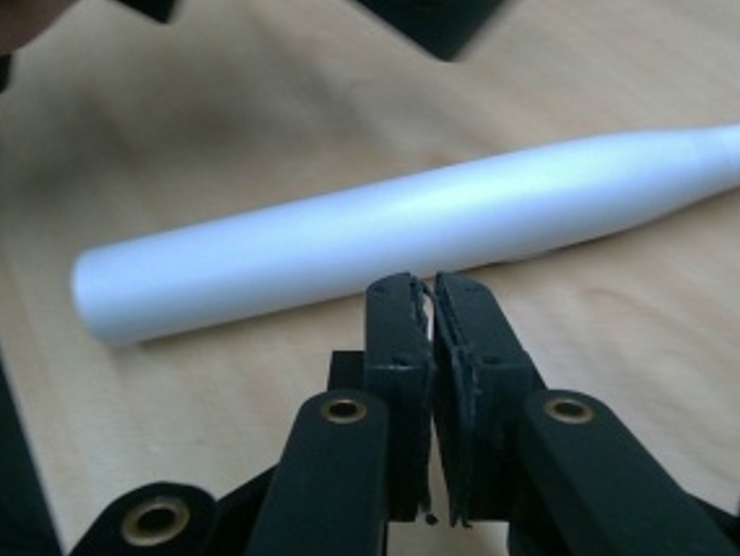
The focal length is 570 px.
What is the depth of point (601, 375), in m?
0.13
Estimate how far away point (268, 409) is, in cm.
13.3
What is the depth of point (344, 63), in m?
0.19
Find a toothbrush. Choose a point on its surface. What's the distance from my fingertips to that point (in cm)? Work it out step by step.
Where the fingertips would meet: at (420, 315), depth ≈ 11.2 cm
Toothbrush: at (411, 224), depth ≈ 13.1 cm
Ahead = object depth - fingertip depth = 13.1 - 11.2 = 1.9 cm
Right of the fingertips ≈ 0.0 cm
Down from the fingertips ≈ -2.0 cm
Straight-line distance = √(ahead² + right² + down²) = √(1.9² + 0.0² + (-2.0)²) = 2.8 cm
